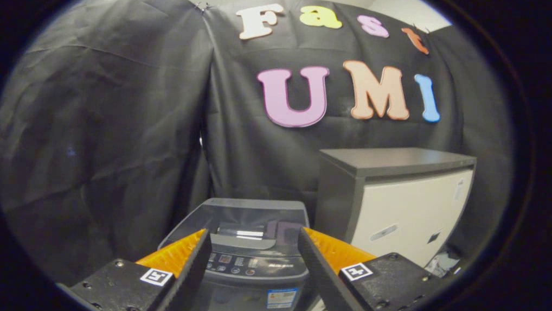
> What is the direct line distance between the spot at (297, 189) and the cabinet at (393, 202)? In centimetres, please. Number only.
54.9
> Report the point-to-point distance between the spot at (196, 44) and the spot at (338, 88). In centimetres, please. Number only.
69.5
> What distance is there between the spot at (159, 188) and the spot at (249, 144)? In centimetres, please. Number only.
42.3
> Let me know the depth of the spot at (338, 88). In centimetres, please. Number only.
67.5
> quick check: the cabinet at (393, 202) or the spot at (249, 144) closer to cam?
cabinet at (393, 202)
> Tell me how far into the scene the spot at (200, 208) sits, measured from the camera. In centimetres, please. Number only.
54.3
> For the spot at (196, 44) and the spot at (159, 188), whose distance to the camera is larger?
spot at (196, 44)
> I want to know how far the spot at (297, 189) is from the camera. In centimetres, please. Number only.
75.2
